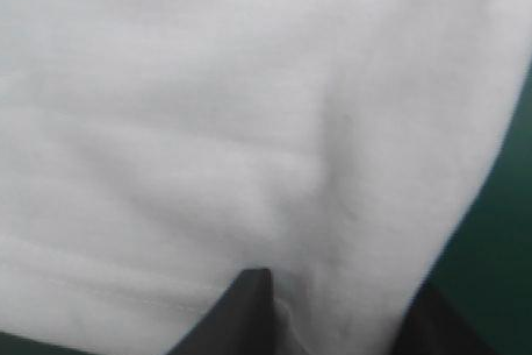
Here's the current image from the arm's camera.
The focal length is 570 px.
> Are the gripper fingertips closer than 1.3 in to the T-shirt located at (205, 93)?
no
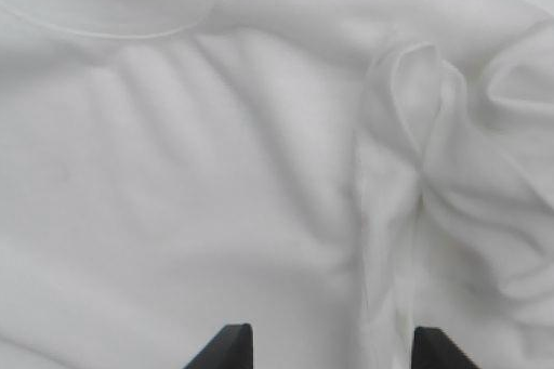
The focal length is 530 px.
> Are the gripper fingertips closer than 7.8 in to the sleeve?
yes
